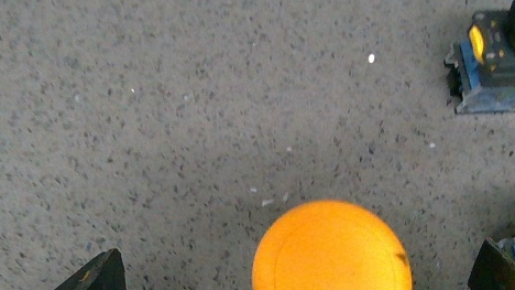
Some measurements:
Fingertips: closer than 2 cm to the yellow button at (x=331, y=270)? yes
